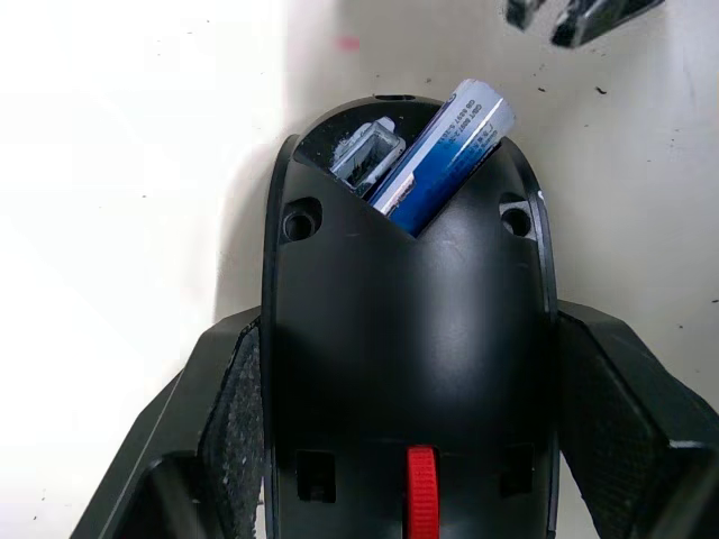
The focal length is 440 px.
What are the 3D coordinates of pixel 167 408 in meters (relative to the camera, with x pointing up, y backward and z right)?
(-0.019, -0.061, -0.027)

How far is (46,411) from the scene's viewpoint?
10.4 centimetres

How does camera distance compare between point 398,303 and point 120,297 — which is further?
point 120,297

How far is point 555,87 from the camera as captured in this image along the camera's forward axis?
0.381 ft

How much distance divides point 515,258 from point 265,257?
4.7cm

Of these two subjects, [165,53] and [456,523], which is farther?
[165,53]

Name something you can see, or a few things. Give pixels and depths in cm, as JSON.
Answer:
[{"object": "battery", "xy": [446, 152], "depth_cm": 8.4}]

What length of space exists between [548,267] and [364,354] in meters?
0.04

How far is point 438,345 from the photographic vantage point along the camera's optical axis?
0.08 m

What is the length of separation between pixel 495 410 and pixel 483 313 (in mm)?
17

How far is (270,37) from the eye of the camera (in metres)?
0.12

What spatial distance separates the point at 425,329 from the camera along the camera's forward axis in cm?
7.9

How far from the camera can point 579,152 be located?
11.3 centimetres

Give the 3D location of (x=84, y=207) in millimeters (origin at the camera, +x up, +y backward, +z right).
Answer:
(17, -113, -72)

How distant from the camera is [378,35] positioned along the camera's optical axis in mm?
119

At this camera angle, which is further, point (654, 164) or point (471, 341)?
point (654, 164)

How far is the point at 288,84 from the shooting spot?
0.383 feet

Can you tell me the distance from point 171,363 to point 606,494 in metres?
0.09
